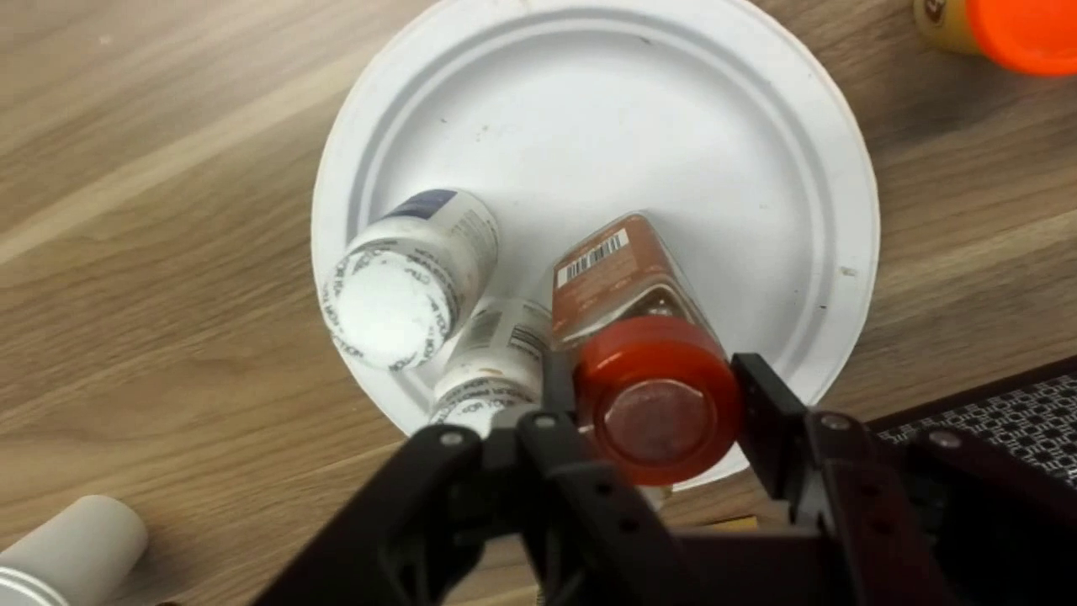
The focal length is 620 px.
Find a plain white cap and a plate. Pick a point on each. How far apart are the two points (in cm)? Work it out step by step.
Plain white cap: pixel (390, 305), depth ≈ 18.3 cm
Plate: pixel (592, 110), depth ≈ 23.5 cm
Offset in the image plane ≈ 9.8 cm
Depth offset = 23.5 - 18.3 = 5.2 cm
Distance = √(offset in the image plane² + depth offset²) = √(9.8² + 5.2²) = 11.1 cm
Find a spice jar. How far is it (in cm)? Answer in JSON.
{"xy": [660, 406], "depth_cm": 14.8}
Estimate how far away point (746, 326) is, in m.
0.260
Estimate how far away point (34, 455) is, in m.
0.332
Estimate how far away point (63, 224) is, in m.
0.279
